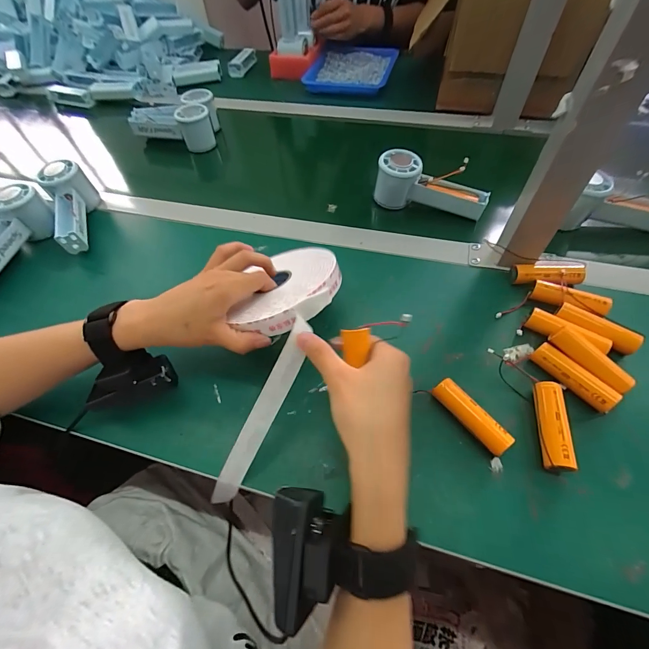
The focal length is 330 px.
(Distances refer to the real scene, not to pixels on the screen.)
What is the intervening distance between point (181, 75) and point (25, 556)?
0.929 metres

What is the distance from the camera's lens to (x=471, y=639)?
0.518 meters

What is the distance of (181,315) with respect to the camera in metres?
0.277

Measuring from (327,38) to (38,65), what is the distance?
2.248ft

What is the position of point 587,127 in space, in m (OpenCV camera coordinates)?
(0.211, -0.158, 0.270)

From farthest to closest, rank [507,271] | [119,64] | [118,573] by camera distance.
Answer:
[119,64]
[507,271]
[118,573]

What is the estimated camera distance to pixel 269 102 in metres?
0.674

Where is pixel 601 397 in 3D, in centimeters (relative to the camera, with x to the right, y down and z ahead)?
(23.7, 6.3, 28.8)

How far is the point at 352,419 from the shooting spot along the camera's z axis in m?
0.213

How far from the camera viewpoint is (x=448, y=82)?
1.881 ft

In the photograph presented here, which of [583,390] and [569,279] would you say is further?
[569,279]

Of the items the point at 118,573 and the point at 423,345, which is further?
the point at 423,345

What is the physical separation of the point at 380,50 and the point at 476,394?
0.838 meters

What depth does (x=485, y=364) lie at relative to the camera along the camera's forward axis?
0.323 metres

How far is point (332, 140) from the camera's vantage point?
3.296ft

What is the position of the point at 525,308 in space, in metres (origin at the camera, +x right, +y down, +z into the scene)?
(0.218, -0.016, 0.363)

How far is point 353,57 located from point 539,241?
673 mm

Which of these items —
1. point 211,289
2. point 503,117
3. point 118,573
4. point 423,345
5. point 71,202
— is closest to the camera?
point 118,573

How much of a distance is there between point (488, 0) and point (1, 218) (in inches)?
30.12

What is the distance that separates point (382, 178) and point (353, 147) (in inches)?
26.25

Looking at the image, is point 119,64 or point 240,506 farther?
point 119,64

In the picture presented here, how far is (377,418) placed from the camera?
0.210 m

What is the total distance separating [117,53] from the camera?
28.02 inches
